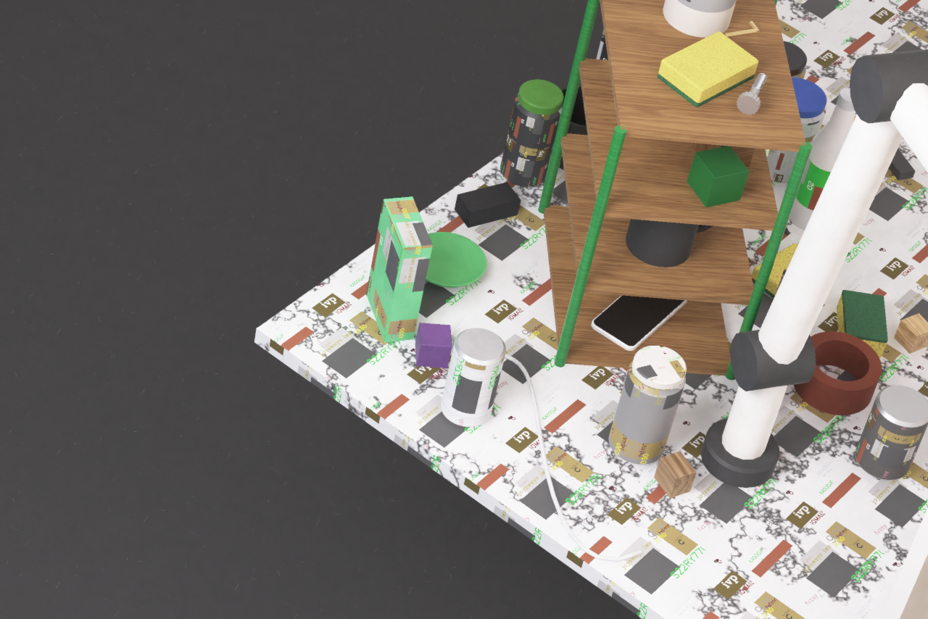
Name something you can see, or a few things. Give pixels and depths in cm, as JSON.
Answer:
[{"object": "can", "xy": [892, 433], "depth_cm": 331.2}, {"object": "phone", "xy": [634, 319], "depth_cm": 349.0}]

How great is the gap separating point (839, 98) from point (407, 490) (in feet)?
3.22

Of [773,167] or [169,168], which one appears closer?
[773,167]

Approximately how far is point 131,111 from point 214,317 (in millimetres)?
530

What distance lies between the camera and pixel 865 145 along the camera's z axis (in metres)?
2.89

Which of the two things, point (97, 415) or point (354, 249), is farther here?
point (354, 249)

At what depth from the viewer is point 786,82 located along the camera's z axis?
10.732 ft

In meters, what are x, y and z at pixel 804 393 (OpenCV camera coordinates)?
(0.454, 0.113, 3.452)

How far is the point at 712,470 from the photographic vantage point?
3.32m

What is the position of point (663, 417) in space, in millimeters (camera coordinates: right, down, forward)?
(250, 136, 3261)

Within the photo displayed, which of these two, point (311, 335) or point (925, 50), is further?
point (311, 335)

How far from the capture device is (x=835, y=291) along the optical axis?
11.889 feet

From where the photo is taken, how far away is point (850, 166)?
292.5 centimetres

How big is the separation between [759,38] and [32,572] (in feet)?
4.47

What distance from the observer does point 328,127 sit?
4680 millimetres

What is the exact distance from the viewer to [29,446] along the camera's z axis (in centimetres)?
402.4

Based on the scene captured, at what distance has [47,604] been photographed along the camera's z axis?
12.502 feet

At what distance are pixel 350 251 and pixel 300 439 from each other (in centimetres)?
45.5
